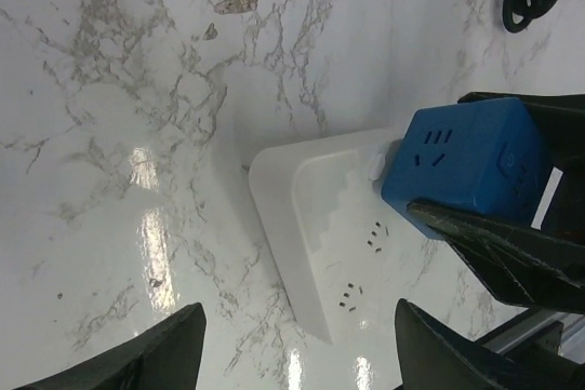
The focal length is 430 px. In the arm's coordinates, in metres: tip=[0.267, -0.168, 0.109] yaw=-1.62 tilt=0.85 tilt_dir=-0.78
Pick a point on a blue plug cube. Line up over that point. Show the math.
Blue plug cube: pixel (475, 158)
Spot straight below the gripper: (185, 249)
Gap right in the picture ≈ 0.106 m
Gap up in the picture ≈ 0.048 m
Picture right, in the arm's axes = (cos(yaw), sin(yaw)) = (cos(-1.62), sin(-1.62)) = (-0.049, -0.999)
Picture up, in the arm's axes = (-sin(yaw), cos(yaw)) = (0.999, -0.049)
Move = gap right · picture right + gap up · picture up = 0.106 · (-0.049, -0.999) + 0.048 · (0.999, -0.049) = (0.043, -0.108) m
New position = tip + move = (0.267, -0.168) + (0.043, -0.108) = (0.310, -0.276) m
Length of the move = √(0.043² + (-0.108)²) = 0.116 m
Lined up already (within 0.02 m)? 0.116 ≥ 0.02, so no
